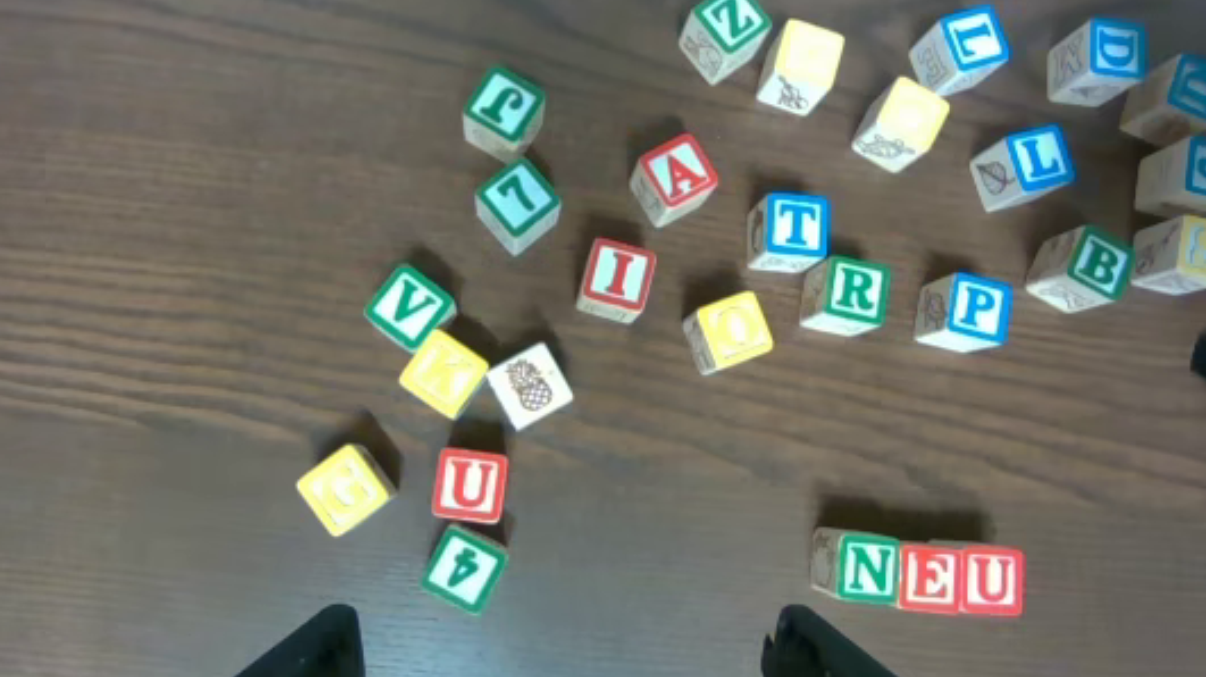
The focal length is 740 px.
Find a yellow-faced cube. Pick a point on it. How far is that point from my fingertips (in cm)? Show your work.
Where the fingertips would meet: at (552, 648), depth: about 9.5 cm
Yellow-faced cube: at (446, 371), depth: about 33.2 cm
Forward = object depth - fingertip depth = 33.2 - 9.5 = 23.7 cm
Right of the fingertips: about -5.0 cm
Down from the fingertips: about -4.1 cm
Straight-line distance = sqrt(forward^2 + right^2 + down^2) = sqrt(23.7^2 + (-5.0)^2 + (-4.1)^2) = 24.6 cm
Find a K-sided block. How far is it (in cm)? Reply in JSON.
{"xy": [1177, 101], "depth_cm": 37.4}
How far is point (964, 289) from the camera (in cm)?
35.5
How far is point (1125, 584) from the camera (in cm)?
37.9
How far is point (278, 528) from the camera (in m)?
0.35
